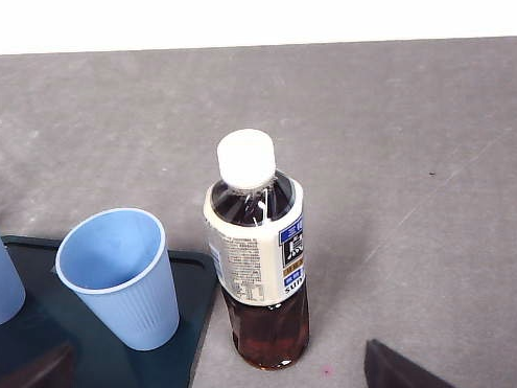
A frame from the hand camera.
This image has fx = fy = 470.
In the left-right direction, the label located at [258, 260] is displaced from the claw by 23 millimetres right.
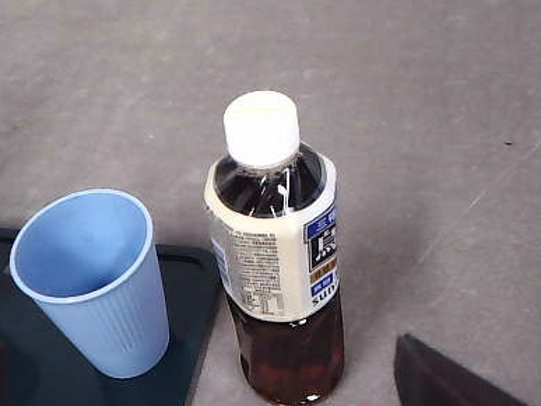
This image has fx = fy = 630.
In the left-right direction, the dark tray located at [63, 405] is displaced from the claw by 88 millimetres left.
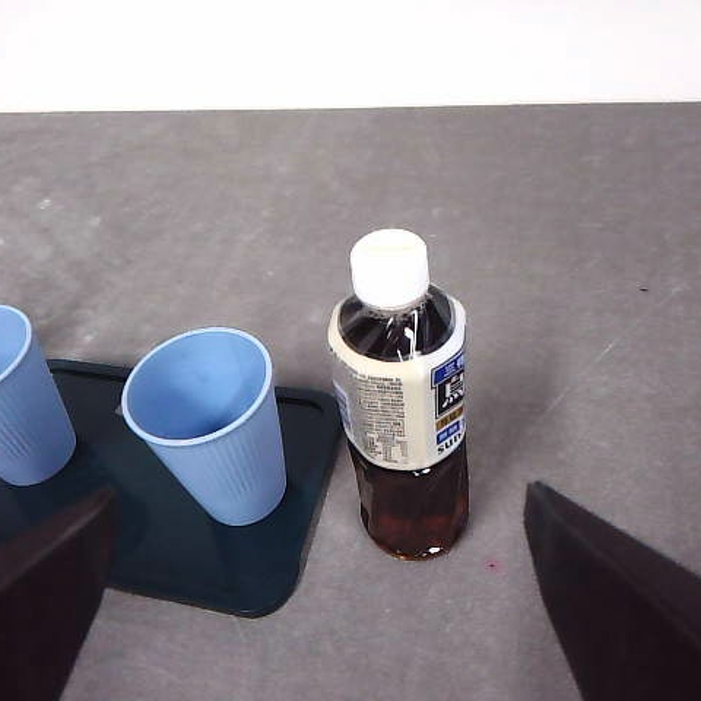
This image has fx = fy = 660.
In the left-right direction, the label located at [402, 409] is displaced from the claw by 34 millimetres right.
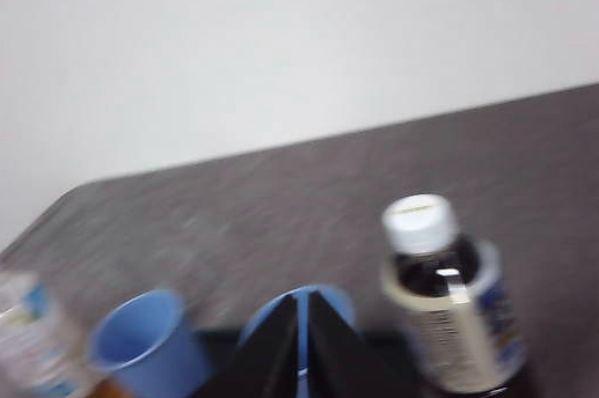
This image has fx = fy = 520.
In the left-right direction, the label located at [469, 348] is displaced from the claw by 92 millimetres right.
